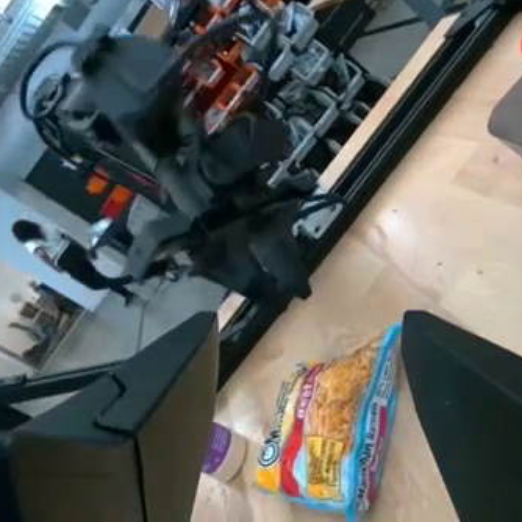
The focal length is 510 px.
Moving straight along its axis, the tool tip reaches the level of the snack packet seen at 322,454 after 17.0 cm.
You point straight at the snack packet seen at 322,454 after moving 3.0 cm right and 19.3 cm down.
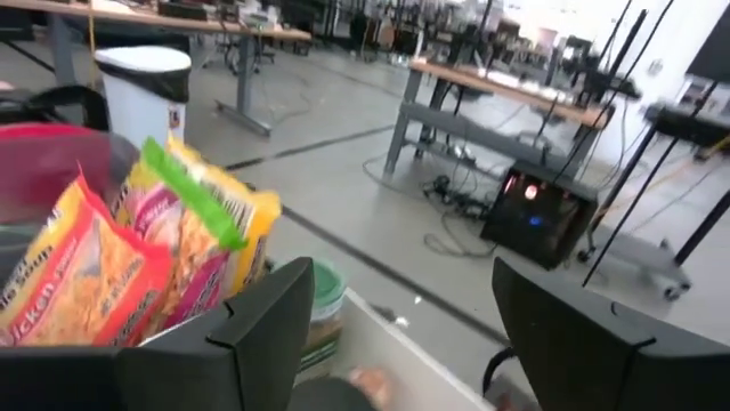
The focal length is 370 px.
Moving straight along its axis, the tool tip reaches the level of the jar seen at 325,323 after 8.3 cm.
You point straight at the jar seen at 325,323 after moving 3.5 cm left and 8.3 cm down.
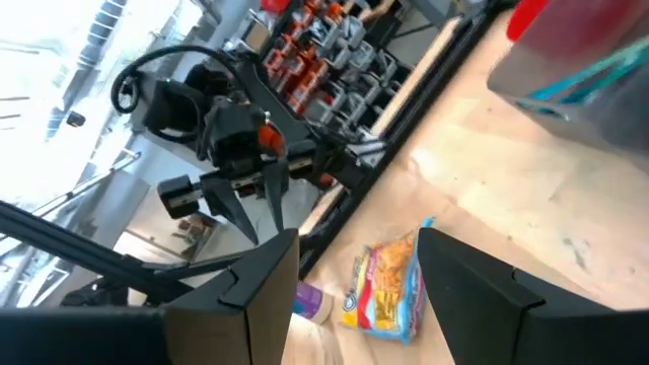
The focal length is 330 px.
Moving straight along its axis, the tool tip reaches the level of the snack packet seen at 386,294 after 18.4 cm.
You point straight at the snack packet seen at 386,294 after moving 5.2 cm right and 17.1 cm down.
